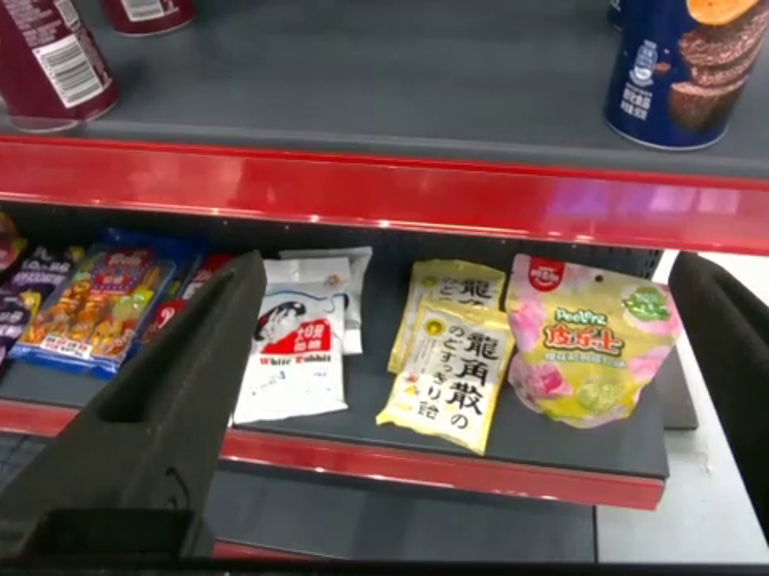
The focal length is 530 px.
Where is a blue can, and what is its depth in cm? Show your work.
Position in the image: (688, 64)
Opposite edges: (617, 59), (747, 78)
Size in pixels = √((747 − 617)² + (78 − 59)²) = 131 px
Real size ≈ 6.1 cm
Depth = focal length × real size ÷ size in pixels = 530 × 6.1 ÷ 131 = 24.7 cm
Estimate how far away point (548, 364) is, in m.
0.580
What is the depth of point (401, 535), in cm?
94.7
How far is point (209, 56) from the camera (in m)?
0.368
